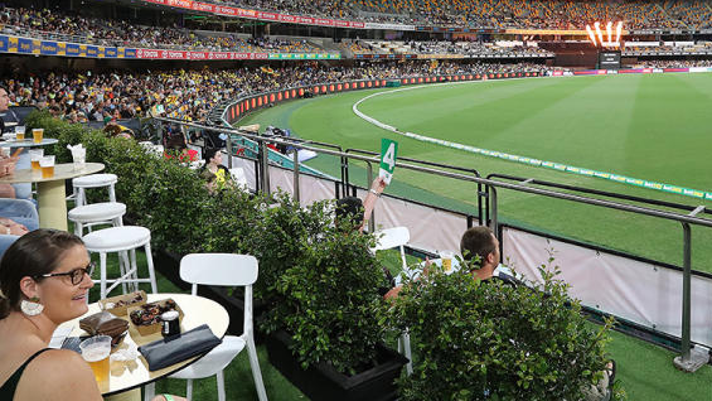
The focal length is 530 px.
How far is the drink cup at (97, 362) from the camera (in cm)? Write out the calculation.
Edges: (102, 335), (102, 386)
Actual size: about 22.7 cm
Size in the image = 386 - 335 = 51 px
Distance from the camera = focal length * actual size / size in the image = 530 * 22.7 / 51 = 235.9 cm
